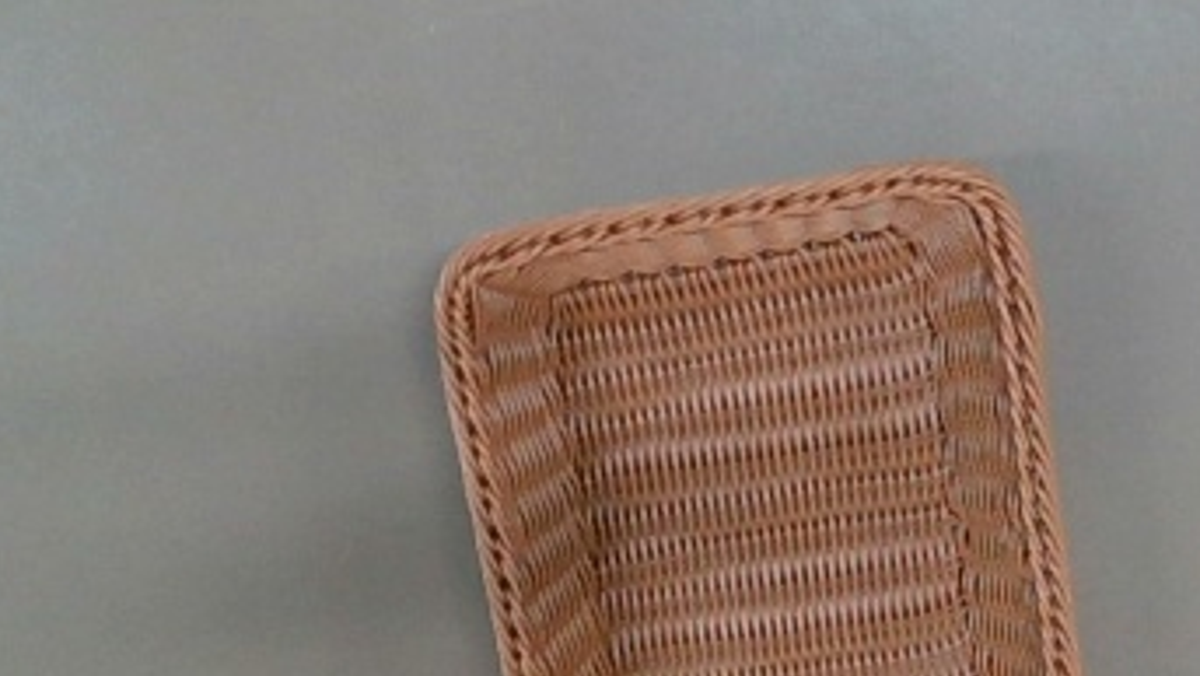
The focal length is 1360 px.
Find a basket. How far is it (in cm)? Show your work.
Pixel: (753, 439)
Endpoints: (495, 617), (1059, 532)
Size in pixels = √((1059 − 495)² + (617 − 532)²) = 570 px
Physical size ≈ 24.3 cm
Distance = focal length × physical size / size in pixels = 1360 × 24.3 / 570 = 58.0 cm
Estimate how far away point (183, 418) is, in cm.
62.8
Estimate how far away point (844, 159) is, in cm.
60.0
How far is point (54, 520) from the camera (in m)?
0.637
